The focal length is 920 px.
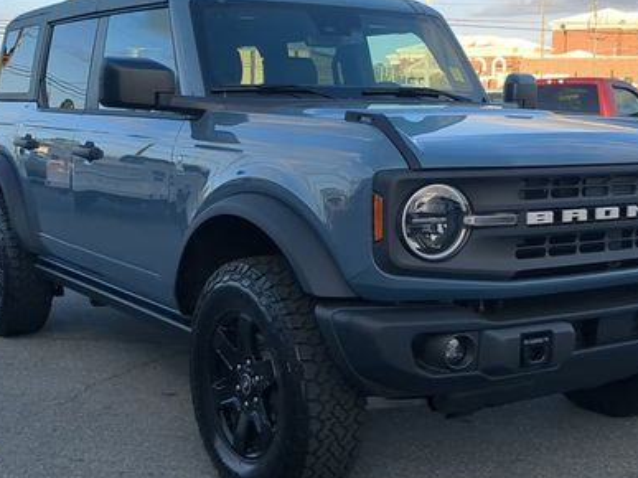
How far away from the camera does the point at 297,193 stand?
3186 mm

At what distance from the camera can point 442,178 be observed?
2.86 m

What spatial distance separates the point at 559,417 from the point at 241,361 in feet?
5.69

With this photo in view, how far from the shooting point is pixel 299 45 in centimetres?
444

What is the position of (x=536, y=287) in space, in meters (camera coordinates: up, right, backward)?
(-0.16, 0.72, -3.02)

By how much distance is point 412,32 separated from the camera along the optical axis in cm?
492

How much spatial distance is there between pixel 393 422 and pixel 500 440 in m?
0.52

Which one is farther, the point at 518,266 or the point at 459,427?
the point at 459,427

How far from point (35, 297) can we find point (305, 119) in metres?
3.00

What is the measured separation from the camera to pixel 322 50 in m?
4.51

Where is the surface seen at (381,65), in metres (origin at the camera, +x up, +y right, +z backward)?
(0.89, 0.32, -4.65)

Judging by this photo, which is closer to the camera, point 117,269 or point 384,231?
point 384,231

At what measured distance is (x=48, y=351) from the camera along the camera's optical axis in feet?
18.7

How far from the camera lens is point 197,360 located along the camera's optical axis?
12.1 ft

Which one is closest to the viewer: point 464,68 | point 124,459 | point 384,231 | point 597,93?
point 384,231

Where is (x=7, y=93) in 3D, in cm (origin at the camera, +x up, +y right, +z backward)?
(96, -205, -617)

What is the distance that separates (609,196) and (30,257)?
3.70 metres

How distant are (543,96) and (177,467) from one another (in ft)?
34.1

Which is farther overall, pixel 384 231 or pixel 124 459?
pixel 124 459

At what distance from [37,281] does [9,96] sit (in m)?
1.29

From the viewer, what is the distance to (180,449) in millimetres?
4081

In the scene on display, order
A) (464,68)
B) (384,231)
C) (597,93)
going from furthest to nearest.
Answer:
1. (597,93)
2. (464,68)
3. (384,231)

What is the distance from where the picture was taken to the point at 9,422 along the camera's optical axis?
445 centimetres
